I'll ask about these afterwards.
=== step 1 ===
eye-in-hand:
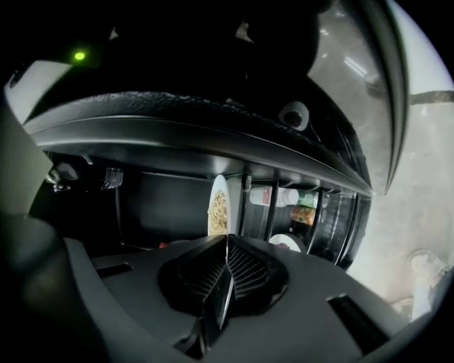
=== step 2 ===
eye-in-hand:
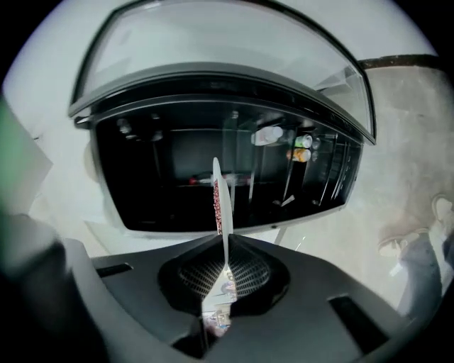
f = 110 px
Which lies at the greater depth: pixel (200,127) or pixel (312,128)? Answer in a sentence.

Pixel (200,127) is farther.

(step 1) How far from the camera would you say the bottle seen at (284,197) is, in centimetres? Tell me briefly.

24.6 centimeters.

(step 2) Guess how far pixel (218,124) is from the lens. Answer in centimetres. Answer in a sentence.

Pixel (218,124) sits about 40.9 centimeters away.

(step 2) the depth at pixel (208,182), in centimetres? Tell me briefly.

Looks like 51.4 centimeters.

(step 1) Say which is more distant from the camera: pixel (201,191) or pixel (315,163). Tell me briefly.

Pixel (201,191), by depth.

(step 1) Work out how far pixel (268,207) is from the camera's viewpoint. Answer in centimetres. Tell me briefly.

Roughly 39.9 centimeters from the viewpoint.

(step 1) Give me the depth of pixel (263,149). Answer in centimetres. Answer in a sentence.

Its depth is about 6.3 centimeters.

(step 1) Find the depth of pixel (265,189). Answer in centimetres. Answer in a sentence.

Pixel (265,189) sits about 30.8 centimeters away.

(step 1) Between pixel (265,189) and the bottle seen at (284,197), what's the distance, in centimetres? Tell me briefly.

Somewhere around 7.0 centimeters.

